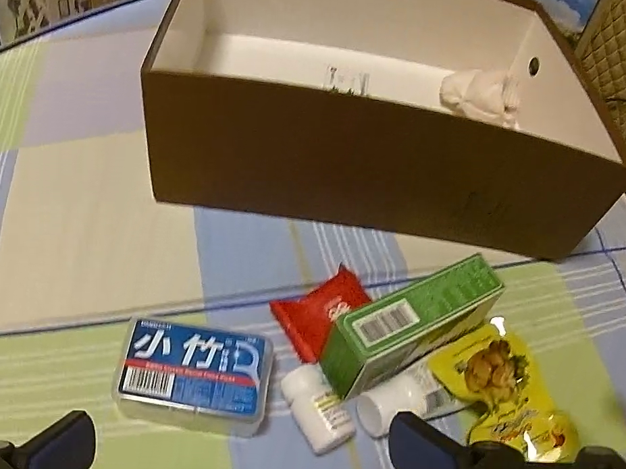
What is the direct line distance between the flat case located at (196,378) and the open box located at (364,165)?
Approx. 6.6 in.

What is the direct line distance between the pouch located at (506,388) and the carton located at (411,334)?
Approx. 3.4 in.

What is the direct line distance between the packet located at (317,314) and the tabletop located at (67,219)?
Approx. 7.5 in.

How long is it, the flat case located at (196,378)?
Approx. 3.2 in.

